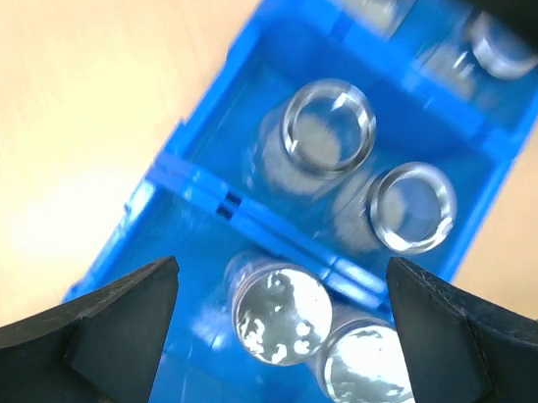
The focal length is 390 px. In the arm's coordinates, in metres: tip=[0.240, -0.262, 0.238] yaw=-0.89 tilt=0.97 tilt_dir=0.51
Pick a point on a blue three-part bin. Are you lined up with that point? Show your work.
Blue three-part bin: at (219, 401)
Going straight down, the gripper lands at: (240, 254)
Gap right in the picture ~ -0.019 m
Gap up in the picture ~ -0.121 m
Picture right, in the arm's axes = (cos(yaw), sin(yaw)) = (cos(-0.89), sin(-0.89)) = (0.629, -0.777)
Picture up, in the arm's axes = (-sin(yaw), cos(yaw)) = (0.777, 0.629)
Move = gap right * picture right + gap up * picture up = -0.019 * (0.629, -0.777) + (-0.121) * (0.777, 0.629) = (-0.106, -0.061) m
New position = tip + move = (0.240, -0.262) + (-0.106, -0.061) = (0.134, -0.323) m
Length of the move = sqrt((-0.106)**2 + (-0.061)**2) = 0.122 m
Lined up (within 0.02 m)? 0.122 >= 0.02, so no
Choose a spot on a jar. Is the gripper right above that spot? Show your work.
Jar: at (280, 305)
Going straight down, the gripper lands at: (240, 254)
Gap right in the picture ~ 0.011 m
Gap up in the picture ~ -0.026 m
Picture right, in the arm's axes = (cos(yaw), sin(yaw)) = (cos(-0.89), sin(-0.89)) = (0.629, -0.777)
Picture up, in the arm's axes = (-sin(yaw), cos(yaw)) = (0.777, 0.629)
Move = gap right * picture right + gap up * picture up = 0.011 * (0.629, -0.777) + (-0.026) * (0.777, 0.629) = (-0.013, -0.025) m
New position = tip + move = (0.240, -0.262) + (-0.013, -0.025) = (0.227, -0.287) m
Length of the move = sqrt((-0.013)**2 + (-0.025)**2) = 0.028 m
Lined up (within 0.02 m)? 0.028 >= 0.02, so no
